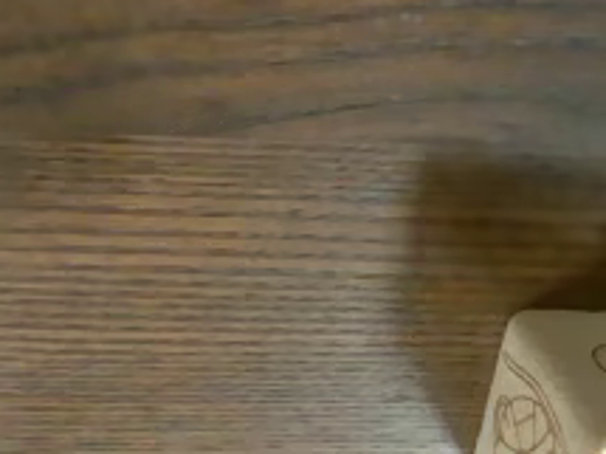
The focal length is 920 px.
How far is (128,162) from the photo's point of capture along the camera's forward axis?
116 millimetres

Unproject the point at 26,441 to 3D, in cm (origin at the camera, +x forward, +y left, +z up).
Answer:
(13.1, 4.0, -3.1)

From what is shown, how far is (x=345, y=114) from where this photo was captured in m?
0.12

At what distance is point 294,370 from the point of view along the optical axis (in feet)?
0.44

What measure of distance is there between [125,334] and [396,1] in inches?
2.25

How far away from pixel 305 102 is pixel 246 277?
0.084 feet

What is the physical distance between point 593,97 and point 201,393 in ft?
0.22

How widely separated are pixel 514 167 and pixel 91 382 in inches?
2.59

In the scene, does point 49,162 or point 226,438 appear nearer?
point 49,162

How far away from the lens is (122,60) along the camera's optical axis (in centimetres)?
11.1

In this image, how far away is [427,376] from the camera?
0.449 feet

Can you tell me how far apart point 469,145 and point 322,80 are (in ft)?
0.07

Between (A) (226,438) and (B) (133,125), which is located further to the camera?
(A) (226,438)

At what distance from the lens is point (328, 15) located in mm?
113

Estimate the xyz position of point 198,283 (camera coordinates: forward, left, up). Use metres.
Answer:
(0.125, 0.014, -0.008)

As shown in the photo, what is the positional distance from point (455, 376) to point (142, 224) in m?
0.05

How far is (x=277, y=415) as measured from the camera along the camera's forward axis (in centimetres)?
13.6

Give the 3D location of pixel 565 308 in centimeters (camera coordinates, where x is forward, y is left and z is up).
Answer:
(13.6, -3.8, -1.2)

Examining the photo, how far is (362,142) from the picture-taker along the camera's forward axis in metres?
0.12

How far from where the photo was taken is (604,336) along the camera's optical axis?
0.13 metres
